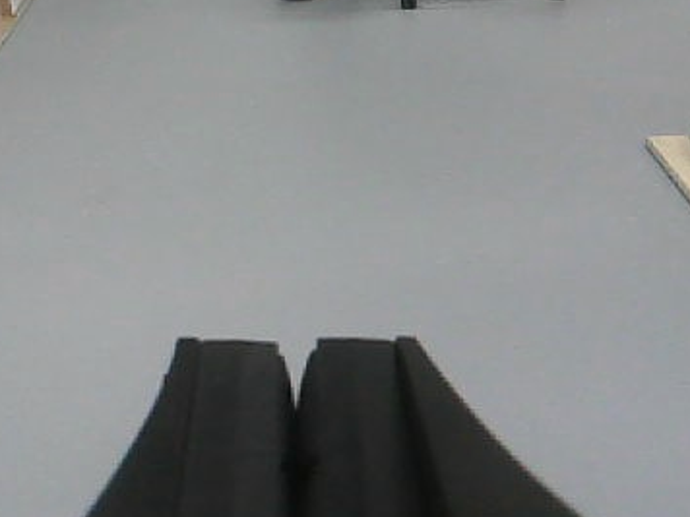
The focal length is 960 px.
Prompt: Where along the depth axis is the surface at x=22, y=188, counting from the camera?
(a) 1.2 m
(b) 0.7 m
(c) 1.9 m
Response: c

Prompt: How far does the surface at x=84, y=456 lie from the point of view of this shot?
(a) 10.2 m
(b) 5.2 m
(c) 1.3 m
(d) 2.6 m
Response: c

Prompt: Is the surface at x=157, y=390 further back in the scene than the surface at x=231, y=132?
(a) Yes
(b) No
Response: b

